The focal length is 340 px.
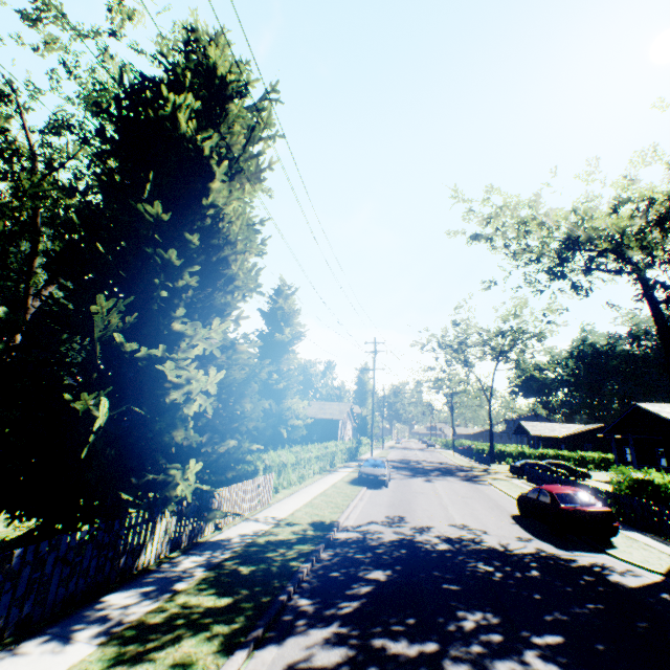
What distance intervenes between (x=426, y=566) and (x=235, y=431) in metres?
6.32

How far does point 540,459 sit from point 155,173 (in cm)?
5601

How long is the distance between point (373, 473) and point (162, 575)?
1551 cm

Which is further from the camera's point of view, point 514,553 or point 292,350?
point 292,350

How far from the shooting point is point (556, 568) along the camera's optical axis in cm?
942

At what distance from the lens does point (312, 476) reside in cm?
2392

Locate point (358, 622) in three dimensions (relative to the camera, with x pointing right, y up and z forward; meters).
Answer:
(0.44, -5.35, 6.23)

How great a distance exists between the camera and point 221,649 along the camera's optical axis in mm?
5082

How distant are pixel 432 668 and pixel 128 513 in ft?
23.9

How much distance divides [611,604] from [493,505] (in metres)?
11.2

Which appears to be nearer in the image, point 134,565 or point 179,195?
point 134,565

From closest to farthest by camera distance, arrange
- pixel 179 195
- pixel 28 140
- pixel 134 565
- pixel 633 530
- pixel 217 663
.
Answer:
pixel 217 663 < pixel 134 565 < pixel 179 195 < pixel 633 530 < pixel 28 140

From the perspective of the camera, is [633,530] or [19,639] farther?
[633,530]

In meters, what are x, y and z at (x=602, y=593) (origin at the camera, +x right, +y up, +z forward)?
(6.44, -6.22, 8.07)

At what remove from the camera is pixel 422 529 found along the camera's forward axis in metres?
12.6

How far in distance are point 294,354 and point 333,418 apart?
8424 millimetres

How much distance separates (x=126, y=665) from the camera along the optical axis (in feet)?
15.2

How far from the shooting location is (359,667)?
505cm

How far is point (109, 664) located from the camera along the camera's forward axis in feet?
15.2

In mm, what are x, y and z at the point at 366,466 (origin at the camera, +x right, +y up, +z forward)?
(2128, -8757, 22328)

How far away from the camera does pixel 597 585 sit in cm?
848

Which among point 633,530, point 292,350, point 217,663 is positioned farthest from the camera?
point 292,350

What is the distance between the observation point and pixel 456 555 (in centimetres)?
1002
